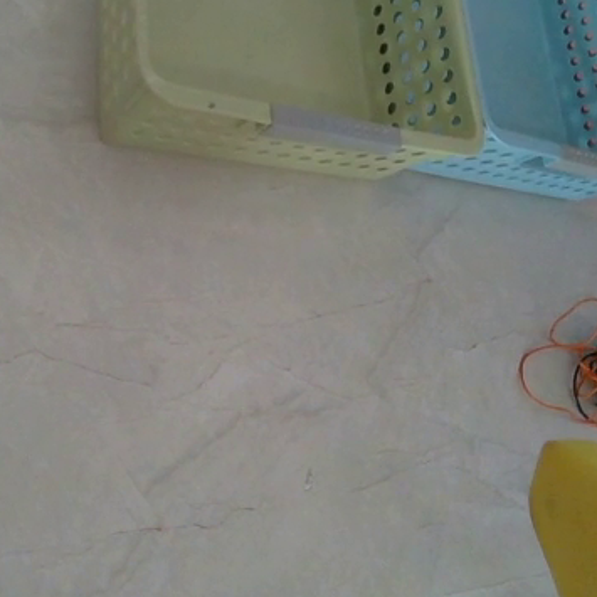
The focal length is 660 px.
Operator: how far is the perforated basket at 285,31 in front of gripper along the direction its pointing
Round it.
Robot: 0.38 meters
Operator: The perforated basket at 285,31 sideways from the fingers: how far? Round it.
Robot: 0.05 meters to the right
